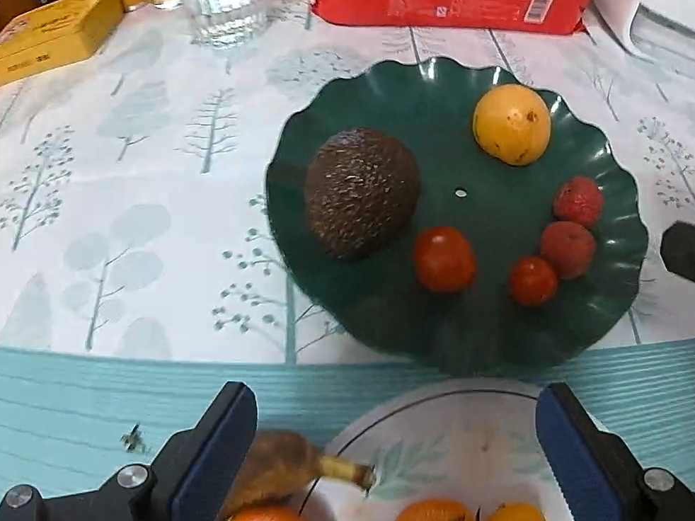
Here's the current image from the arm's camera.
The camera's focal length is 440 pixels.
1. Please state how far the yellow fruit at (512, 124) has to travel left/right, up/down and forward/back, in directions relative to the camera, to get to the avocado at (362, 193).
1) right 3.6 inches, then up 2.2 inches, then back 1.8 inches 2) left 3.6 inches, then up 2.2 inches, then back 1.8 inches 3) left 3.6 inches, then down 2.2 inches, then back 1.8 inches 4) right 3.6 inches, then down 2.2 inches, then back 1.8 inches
3)
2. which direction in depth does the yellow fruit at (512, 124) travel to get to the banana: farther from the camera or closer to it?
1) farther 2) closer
2)
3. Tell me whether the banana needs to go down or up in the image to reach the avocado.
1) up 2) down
1)
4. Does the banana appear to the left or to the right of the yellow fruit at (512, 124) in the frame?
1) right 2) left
2)
